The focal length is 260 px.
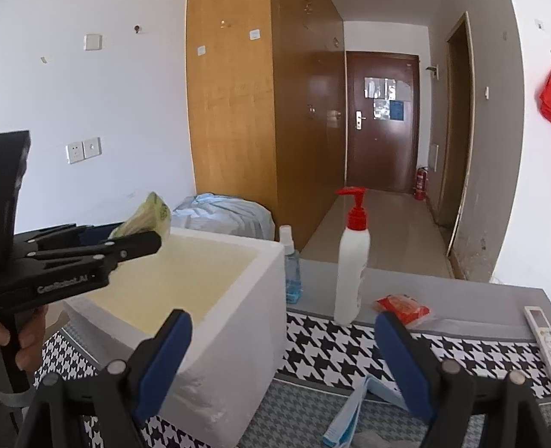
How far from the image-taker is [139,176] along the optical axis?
1244mm

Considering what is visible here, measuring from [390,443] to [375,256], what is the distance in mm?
1911

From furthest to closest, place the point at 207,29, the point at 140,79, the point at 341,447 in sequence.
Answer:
the point at 207,29 → the point at 140,79 → the point at 341,447

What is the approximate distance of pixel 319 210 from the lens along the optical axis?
2.490m

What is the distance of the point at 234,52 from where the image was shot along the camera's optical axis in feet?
4.053

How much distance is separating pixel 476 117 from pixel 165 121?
2029 mm

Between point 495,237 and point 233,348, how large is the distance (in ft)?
4.867

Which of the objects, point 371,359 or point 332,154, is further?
point 332,154

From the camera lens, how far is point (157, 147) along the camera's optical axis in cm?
132.7

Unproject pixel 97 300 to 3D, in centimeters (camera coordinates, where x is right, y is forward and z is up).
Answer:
(-18.4, 21.7, -7.5)

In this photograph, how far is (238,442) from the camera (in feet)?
0.639

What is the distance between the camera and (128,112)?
3.596ft

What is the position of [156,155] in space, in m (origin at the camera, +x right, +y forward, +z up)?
(-0.664, 1.332, 0.388)

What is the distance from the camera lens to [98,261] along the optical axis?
126mm

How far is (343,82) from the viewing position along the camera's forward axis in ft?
9.958

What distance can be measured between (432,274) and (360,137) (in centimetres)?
239.7

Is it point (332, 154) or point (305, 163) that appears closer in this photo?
point (305, 163)

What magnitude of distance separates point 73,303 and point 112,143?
115.7cm

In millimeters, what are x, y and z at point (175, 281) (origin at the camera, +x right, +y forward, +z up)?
(-133, 322, -73)

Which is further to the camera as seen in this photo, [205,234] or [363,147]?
[363,147]

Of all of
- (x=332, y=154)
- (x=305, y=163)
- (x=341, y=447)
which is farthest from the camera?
(x=332, y=154)

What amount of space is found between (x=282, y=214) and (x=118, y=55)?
51.72 inches

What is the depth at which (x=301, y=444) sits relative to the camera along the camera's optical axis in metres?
0.198
